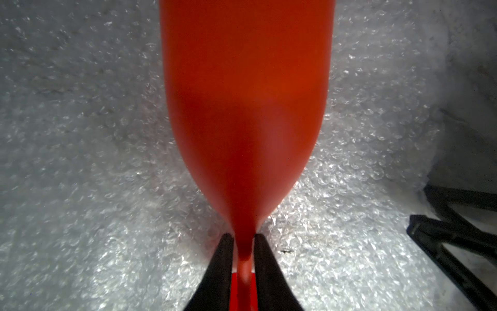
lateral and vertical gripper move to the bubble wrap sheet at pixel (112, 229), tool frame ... left by 10 centimetres, down by 3 centimetres
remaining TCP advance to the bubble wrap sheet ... 3 centimetres
